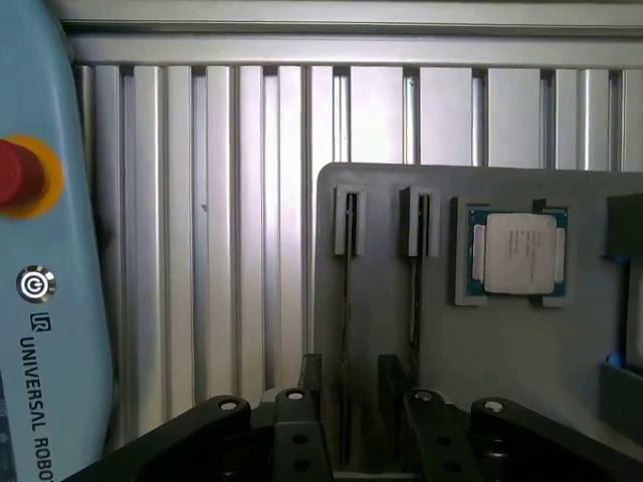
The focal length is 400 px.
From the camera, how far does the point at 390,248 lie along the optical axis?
21.7cm

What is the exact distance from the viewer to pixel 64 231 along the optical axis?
0.181 metres

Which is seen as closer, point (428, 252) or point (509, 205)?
point (428, 252)

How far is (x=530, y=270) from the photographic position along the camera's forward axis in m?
0.205

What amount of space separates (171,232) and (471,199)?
0.547ft

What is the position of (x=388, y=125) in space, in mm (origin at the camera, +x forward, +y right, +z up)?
(224, 38, 68)

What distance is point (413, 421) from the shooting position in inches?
3.67

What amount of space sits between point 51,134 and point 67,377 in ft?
0.373

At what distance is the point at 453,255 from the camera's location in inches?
8.50

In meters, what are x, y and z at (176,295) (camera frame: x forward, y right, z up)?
(0.223, -0.082, -0.028)

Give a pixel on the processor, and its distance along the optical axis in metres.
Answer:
(519, 254), 0.204 metres

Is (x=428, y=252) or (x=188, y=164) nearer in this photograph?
(x=428, y=252)

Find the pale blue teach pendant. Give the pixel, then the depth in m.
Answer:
(40,332), 0.184 m

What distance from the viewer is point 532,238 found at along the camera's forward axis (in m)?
0.205

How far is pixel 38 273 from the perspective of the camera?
182 mm

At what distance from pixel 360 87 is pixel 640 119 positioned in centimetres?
16.5

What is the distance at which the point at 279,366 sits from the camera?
0.226m

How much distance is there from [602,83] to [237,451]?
26.9 cm

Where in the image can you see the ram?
(347, 291)

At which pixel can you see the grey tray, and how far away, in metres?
[382, 332], 0.217 metres

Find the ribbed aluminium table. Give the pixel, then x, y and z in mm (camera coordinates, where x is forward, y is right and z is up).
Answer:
(201, 252), at (225, -68, -4)
